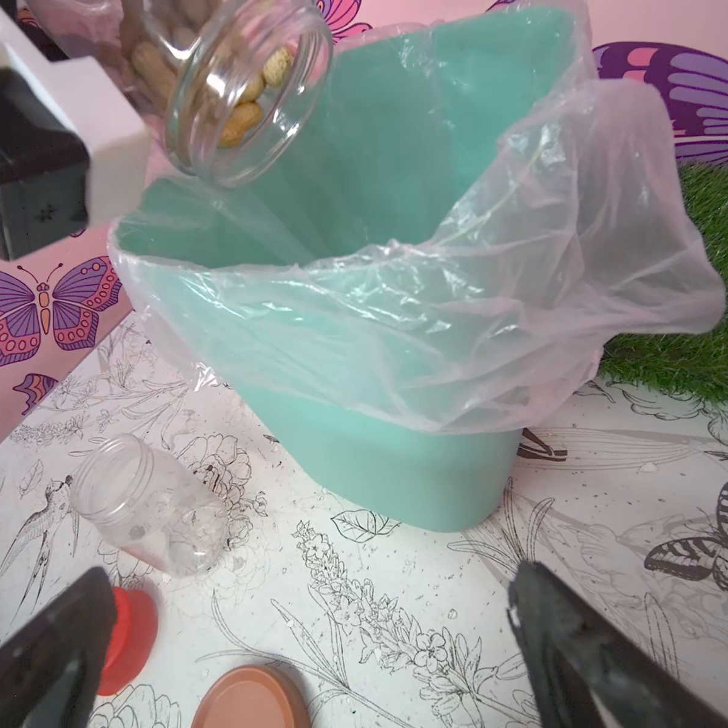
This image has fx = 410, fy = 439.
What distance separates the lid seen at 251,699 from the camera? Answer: 11.1 inches
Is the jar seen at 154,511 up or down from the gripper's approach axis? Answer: down
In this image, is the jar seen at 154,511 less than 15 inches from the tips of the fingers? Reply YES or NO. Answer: YES
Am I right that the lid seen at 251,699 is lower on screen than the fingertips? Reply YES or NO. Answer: YES
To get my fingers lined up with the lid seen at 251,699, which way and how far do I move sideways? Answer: 1.7 inches to the left
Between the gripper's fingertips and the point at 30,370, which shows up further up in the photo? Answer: the point at 30,370
